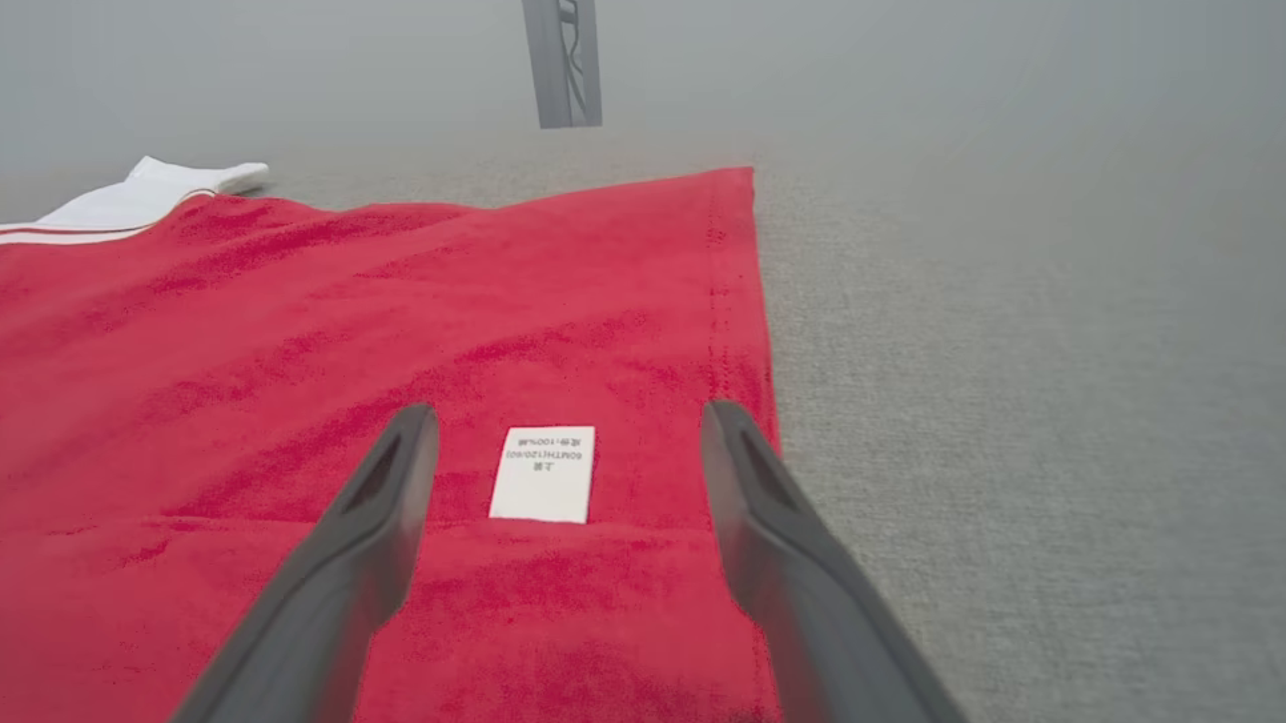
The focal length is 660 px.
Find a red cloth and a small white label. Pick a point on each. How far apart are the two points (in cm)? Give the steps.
Red cloth: at (191, 360), depth ≈ 24.2 cm
Small white label: at (545, 456), depth ≈ 18.5 cm
Offset in the image plane ≈ 13.5 cm
Depth offset = 24.2 - 18.5 = 5.7 cm
Total distance = √(offset in the image plane² + depth offset²) = √(13.5² + 5.7²) = 14.7 cm
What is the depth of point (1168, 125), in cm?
32.7
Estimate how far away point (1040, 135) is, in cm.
32.8
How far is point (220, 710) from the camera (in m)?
0.060
